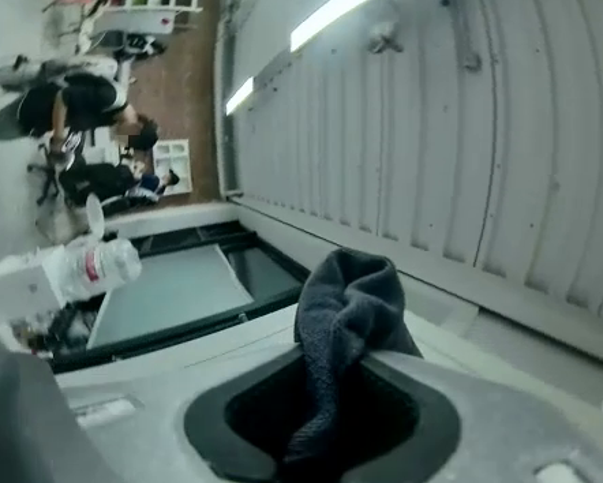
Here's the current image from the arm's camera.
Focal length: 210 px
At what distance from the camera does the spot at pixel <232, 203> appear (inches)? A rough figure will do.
The depth of the spot at pixel <232, 203> is 164 in.

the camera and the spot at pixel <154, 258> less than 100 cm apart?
no

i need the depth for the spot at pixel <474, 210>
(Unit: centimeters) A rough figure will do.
From where the picture was taken, the spot at pixel <474, 210> is about 90 cm away.

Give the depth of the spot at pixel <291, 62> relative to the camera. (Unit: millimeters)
The camera sees the spot at pixel <291, 62> at a depth of 2052 mm.

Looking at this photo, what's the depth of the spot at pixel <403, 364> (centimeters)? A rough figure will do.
The camera sees the spot at pixel <403, 364> at a depth of 7 cm.

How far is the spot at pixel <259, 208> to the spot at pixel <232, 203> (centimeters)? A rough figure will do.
The real-world distance between the spot at pixel <259, 208> and the spot at pixel <232, 203> is approximately 122 cm.

